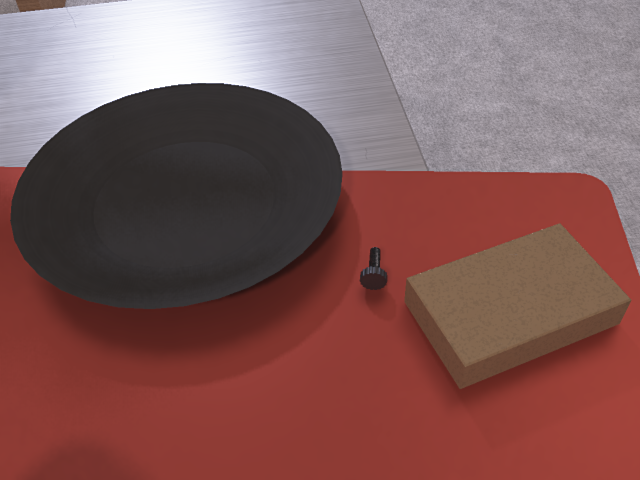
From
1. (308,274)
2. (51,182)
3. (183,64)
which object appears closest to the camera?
(308,274)

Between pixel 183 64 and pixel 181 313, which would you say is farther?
pixel 183 64

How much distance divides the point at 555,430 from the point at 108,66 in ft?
1.331

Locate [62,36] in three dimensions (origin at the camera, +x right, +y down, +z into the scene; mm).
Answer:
(-209, -165, 548)

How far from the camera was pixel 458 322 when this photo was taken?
0.317 m

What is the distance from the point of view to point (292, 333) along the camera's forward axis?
0.341 m

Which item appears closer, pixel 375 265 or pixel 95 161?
pixel 375 265

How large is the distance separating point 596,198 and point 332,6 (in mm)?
284

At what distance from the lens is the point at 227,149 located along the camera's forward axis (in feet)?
1.426

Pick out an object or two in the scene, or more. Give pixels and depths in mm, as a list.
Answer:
- bolt (373,273): 348 mm
- box (513,303): 323 mm

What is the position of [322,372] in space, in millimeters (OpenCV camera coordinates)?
(1, 64, 325)

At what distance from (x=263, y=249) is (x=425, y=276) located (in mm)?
89

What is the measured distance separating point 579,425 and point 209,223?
0.221 meters

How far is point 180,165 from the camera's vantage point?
16.76 inches

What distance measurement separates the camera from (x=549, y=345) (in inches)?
12.66

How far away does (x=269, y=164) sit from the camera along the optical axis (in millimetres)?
421

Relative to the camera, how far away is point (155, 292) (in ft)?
1.121

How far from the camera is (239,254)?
36.9 cm
